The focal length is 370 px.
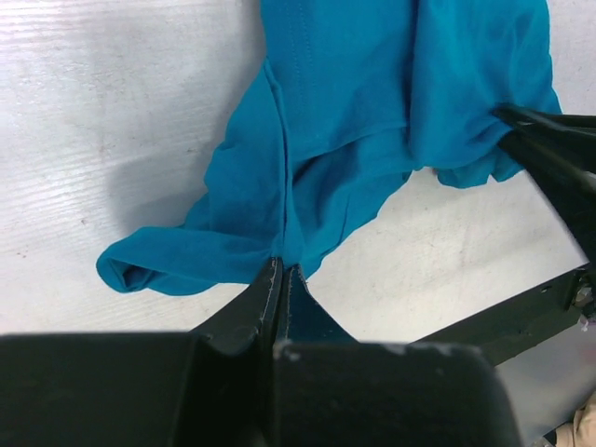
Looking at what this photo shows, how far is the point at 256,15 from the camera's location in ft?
0.663

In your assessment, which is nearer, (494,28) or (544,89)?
(494,28)

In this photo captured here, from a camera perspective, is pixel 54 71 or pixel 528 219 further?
pixel 528 219

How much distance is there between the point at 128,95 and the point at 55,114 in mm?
37

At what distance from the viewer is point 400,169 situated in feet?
0.740

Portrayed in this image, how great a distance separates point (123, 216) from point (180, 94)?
81 millimetres

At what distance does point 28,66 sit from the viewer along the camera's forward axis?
173mm

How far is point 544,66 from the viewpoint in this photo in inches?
9.62

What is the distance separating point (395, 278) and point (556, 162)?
0.183 meters

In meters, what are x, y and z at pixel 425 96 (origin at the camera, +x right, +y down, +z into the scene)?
(0.073, -0.074, 0.205)

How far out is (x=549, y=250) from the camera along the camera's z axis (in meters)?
0.447

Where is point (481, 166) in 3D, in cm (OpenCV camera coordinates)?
(13.5, -4.5, 26.5)

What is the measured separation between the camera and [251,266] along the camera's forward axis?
18.4 centimetres

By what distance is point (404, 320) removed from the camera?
389mm

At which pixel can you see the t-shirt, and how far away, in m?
(355,122), 0.206 m

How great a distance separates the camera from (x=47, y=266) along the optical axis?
0.714 ft

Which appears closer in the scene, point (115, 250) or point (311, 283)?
point (115, 250)

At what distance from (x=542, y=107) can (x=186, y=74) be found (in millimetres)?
240
